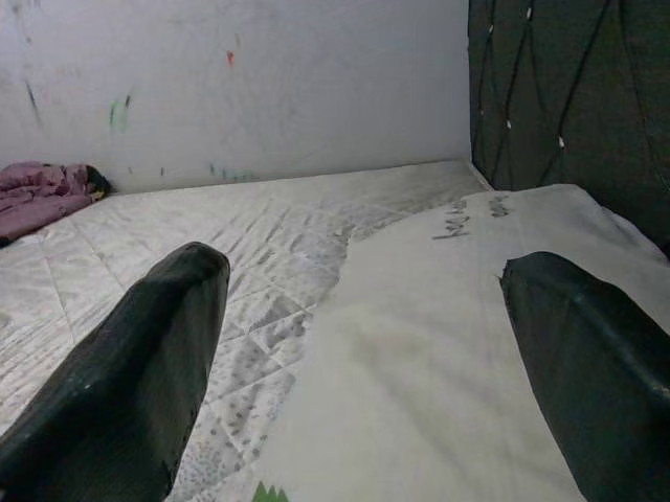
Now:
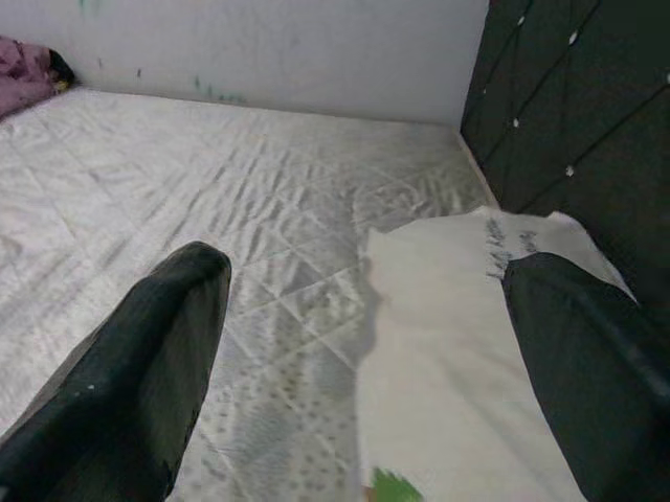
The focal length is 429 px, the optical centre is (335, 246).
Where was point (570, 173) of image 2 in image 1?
[561, 143]
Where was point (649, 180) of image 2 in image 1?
[626, 99]
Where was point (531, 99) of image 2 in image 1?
[513, 92]
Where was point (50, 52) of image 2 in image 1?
[87, 167]
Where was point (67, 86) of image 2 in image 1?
[103, 194]
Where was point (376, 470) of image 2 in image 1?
[259, 485]
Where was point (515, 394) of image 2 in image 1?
[433, 346]
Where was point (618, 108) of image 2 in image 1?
[579, 47]
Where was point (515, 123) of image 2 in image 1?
[508, 125]
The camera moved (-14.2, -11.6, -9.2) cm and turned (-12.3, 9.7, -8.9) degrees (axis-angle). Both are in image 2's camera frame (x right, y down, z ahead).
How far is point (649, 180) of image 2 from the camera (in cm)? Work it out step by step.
Same point in image 1: (626, 99)
Lens distortion: small
Without the rotation = (626, 99) rotated by (12.3, -9.7, 8.9) degrees = (575, 51)
Parallax in y = 51 - 180 = -129 px
Pixels from centre = 51 - 246 = -195 px
Depth = (focal length · move down - pixels from centre · move ahead) / parallax = (429 · (-11.6) - (-195) · (-9.2)) / (-129) = (-4976.4 - 1794) / (-129) = -6770.4 / (-129) = 52.5 cm
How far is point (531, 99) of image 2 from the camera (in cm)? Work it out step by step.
Same point in image 1: (513, 92)
Lens distortion: small
Without the rotation = (513, 92) rotated by (12.3, -9.7, 8.9) degrees = (475, 18)
Parallax in y = 18 - 99 = -81 px
Pixels from centre = 18 - 246 = -228 px
Depth = (focal length · move down - pixels from centre · move ahead) / parallax = (429 · (-11.6) - (-228) · (-9.2)) / (-81) = (-4976.4 - 2097.6) / (-81) = -7074 / (-81) = 87.3 cm
